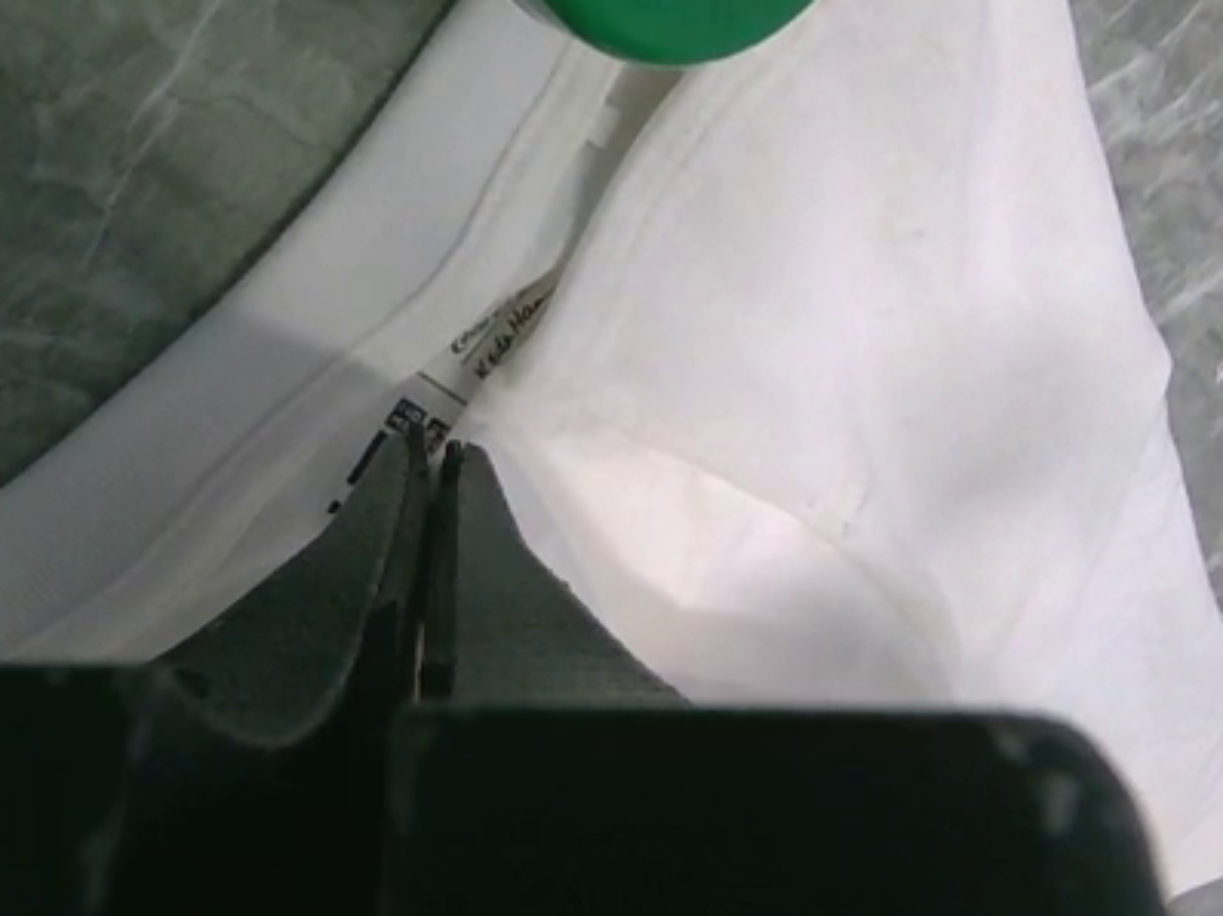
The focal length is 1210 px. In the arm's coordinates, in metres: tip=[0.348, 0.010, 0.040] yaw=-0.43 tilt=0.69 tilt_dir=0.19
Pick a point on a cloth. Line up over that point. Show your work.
Cloth: pixel (825, 422)
Where the gripper would land: (340, 370)
Offset right in the picture: about 0.091 m
Offset up in the picture: about -0.034 m
Picture right, in the arm's axes = (cos(yaw), sin(yaw)) = (cos(-0.43), sin(-0.43)) = (0.909, -0.417)
Picture up, in the arm's axes = (-sin(yaw), cos(yaw)) = (0.417, 0.909)
Move = offset right * picture right + offset up * picture up = 0.091 * (0.909, -0.417) + (-0.034) * (0.417, 0.909) = (0.069, -0.069) m
Goal = tip + move = (0.348, 0.010) + (0.069, -0.069) = (0.417, -0.059) m
Length of the move = sqrt(0.069^2 + (-0.069)^2) = 0.098 m
Lined up to begin with (within 0.02 m)? 0.098 >= 0.02, so no
